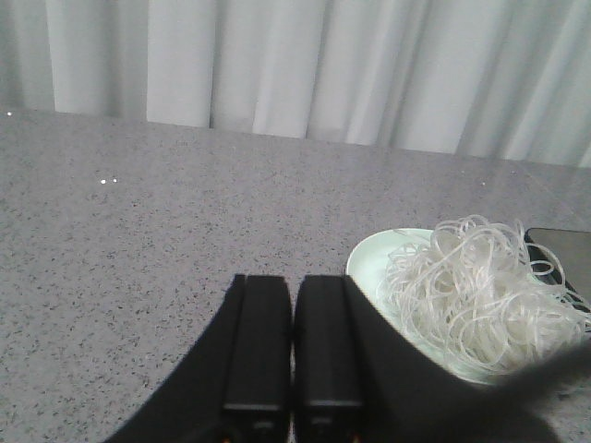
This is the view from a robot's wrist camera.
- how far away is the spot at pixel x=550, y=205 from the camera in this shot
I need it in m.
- about 0.608 meters
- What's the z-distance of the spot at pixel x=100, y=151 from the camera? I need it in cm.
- about 55.5 centimeters
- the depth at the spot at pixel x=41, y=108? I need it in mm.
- about 666 millimeters
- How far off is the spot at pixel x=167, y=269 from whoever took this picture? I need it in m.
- about 0.389 meters
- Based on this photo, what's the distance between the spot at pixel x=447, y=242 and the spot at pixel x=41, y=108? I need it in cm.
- about 60.6 centimeters
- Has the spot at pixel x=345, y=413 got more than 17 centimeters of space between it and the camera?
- no
